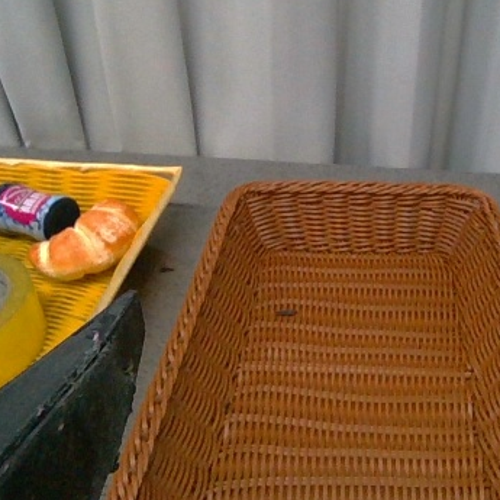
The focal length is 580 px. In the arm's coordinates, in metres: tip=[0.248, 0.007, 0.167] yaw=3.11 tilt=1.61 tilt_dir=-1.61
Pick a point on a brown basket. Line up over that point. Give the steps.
Brown basket: at (351, 402)
Going straight down, the gripper lands: below the image
Gap right in the image ≈ 0.007 m
Gap up in the image ≈ 0.200 m
Image right, in the arm's axes = (cos(yaw), sin(yaw)) = (cos(3.11), sin(3.11)) = (-1.000, 0.032)
Image up, in the arm's axes = (-sin(yaw), cos(yaw)) = (-0.032, -1.000)
Move = gap right · image right + gap up · image up = 0.007 · (-1.000, 0.032) + 0.200 · (-0.032, -1.000) = (-0.013, -0.200) m
New position = tip + move = (0.248, 0.007) + (-0.013, -0.200) = (0.235, -0.193) m
Distance to move = √((-0.013)² + (-0.200)²) = 0.200 m
Lined up to begin with (within 0.02 m)? 0.200 ≥ 0.02, so no
